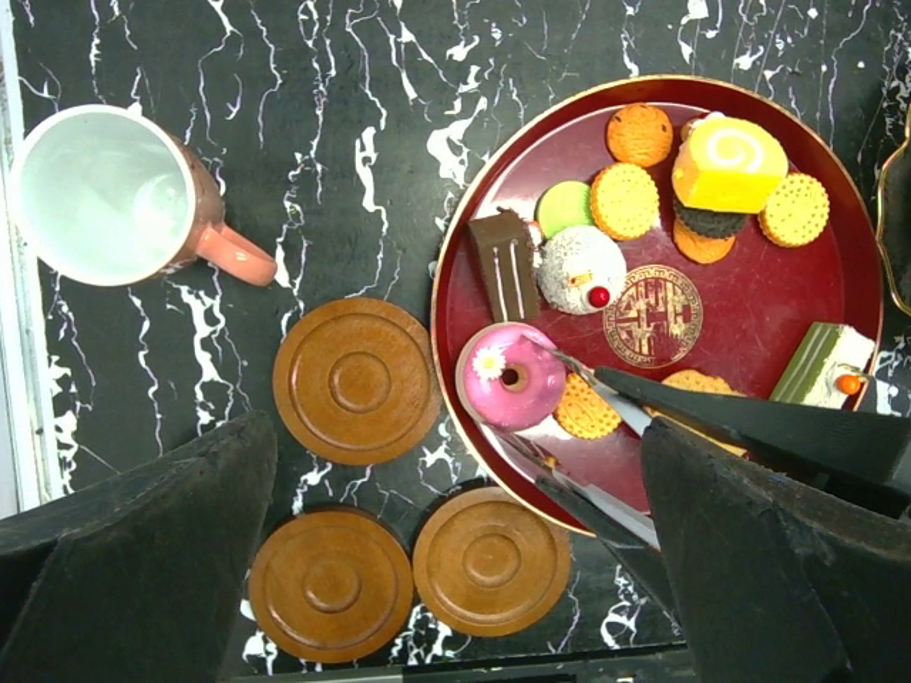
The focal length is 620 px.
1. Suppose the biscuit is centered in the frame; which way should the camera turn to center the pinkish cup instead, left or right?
Left
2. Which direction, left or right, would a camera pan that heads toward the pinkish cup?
Left
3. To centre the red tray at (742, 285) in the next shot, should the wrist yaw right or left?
Right
